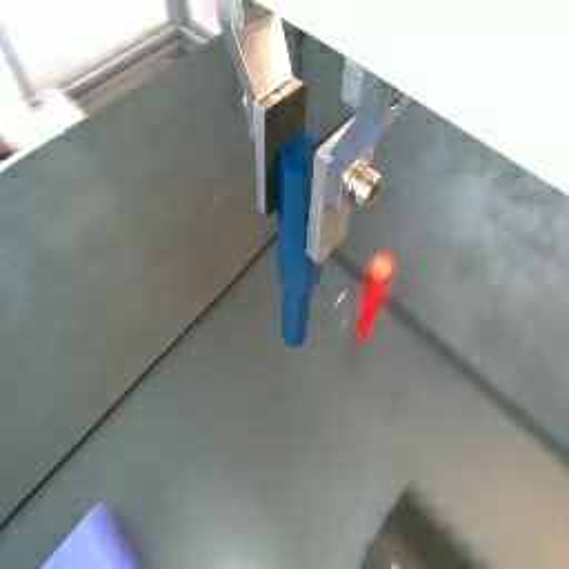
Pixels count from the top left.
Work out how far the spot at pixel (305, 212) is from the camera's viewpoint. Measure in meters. 0.147 m.
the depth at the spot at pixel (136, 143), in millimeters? 389 mm.
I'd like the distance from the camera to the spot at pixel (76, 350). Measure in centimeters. 36.4 cm.
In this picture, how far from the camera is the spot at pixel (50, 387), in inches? 13.9 in.
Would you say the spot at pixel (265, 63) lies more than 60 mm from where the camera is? Yes.
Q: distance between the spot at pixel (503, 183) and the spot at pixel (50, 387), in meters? 0.496 m.
